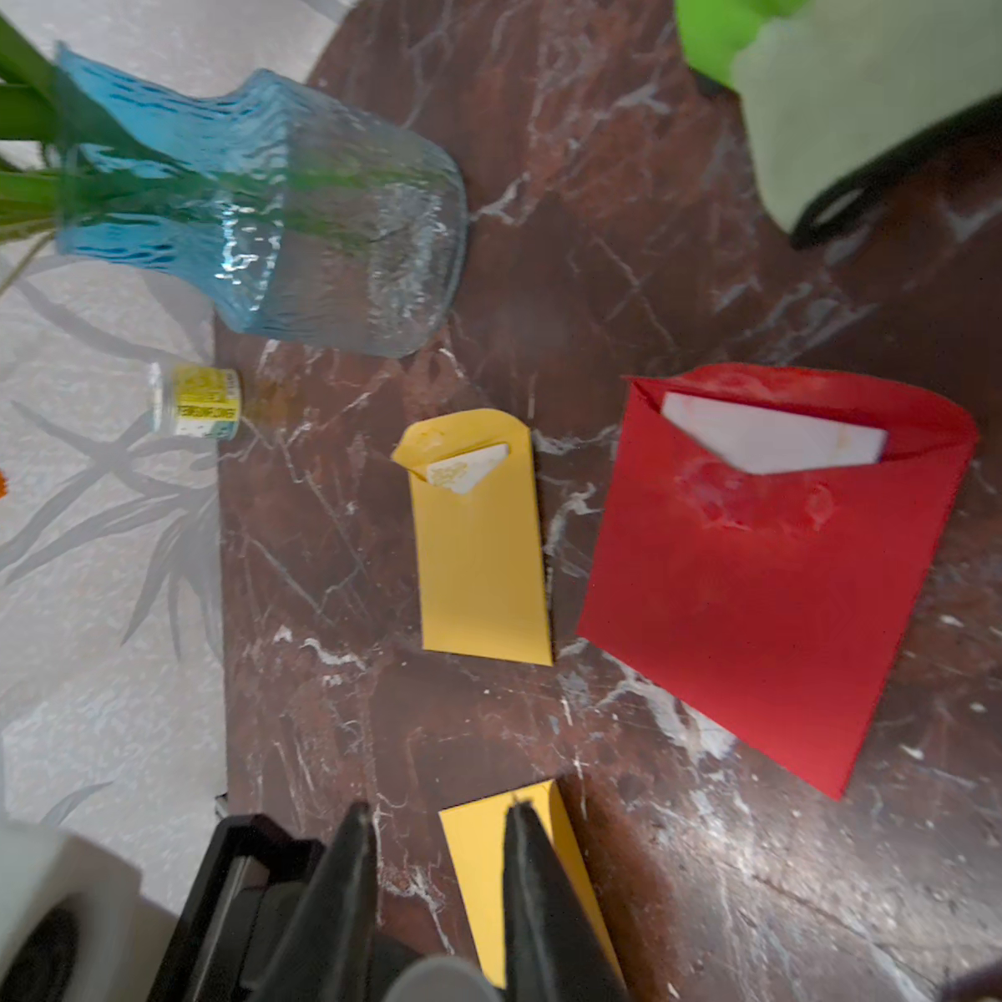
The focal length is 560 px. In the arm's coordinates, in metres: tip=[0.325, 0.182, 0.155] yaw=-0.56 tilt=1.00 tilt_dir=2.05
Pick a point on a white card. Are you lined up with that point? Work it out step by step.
White card: pixel (758, 440)
Spot straight below the gripper: (810, 666)
Error right in the image: about -0.017 m
Error up in the image: about 0.070 m
Image right, in the arm's axes = (cos(yaw), sin(yaw)) = (cos(-0.56), sin(-0.56)) = (0.847, -0.531)
Image up, in the arm's axes = (-sin(yaw), cos(yaw)) = (0.531, 0.847)
Move = error right * image right + error up * image up = -0.017 * (0.847, -0.531) + 0.070 * (0.531, 0.847) = (0.023, 0.068) m
New position = tip + move = (0.325, 0.182) + (0.023, 0.068) = (0.348, 0.250) m
Distance to move = sqrt(0.023^2 + 0.068^2) = 0.072 m
Lined up (within 0.02 m)? 0.072 >= 0.02, so no
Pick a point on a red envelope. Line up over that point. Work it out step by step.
Red envelope: pixel (758, 579)
Spot straight below the gripper: (810, 666)
Error right in the image: about -0.016 m
Error up in the image: about 0.025 m
Image right, in the arm's axes = (cos(yaw), sin(yaw)) = (cos(-0.56), sin(-0.56)) = (0.847, -0.531)
Image up, in the arm's axes = (-sin(yaw), cos(yaw)) = (0.531, 0.847)
Move = error right * image right + error up * image up = -0.016 * (0.847, -0.531) + 0.025 * (0.531, 0.847) = (0.000, 0.030) m
New position = tip + move = (0.325, 0.182) + (0.000, 0.030) = (0.325, 0.212) m
Distance to move = sqrt(0.000^2 + 0.030^2) = 0.030 m
Already lined up (within 0.02 m)? 0.030 >= 0.02, so no
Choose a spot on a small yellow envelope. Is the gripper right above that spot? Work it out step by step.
Small yellow envelope: pixel (474, 822)
Spot straight below the gripper: (810, 666)
Error right in the image: about -0.170 m
Error up in the image: about -0.124 m
Image right, in the arm's axes = (cos(yaw), sin(yaw)) = (cos(-0.56), sin(-0.56)) = (0.847, -0.531)
Image up, in the arm's axes = (-sin(yaw), cos(yaw)) = (0.531, 0.847)
Move = error right * image right + error up * image up = -0.170 * (0.847, -0.531) + (-0.124) * (0.531, 0.847) = (-0.210, -0.015) m
New position = tip + move = (0.325, 0.182) + (-0.210, -0.015) = (0.115, 0.167) m
Distance to move = sqrt((-0.210)^2 + (-0.015)^2) = 0.211 m
Lined up (within 0.02 m)? 0.211 >= 0.02, so no
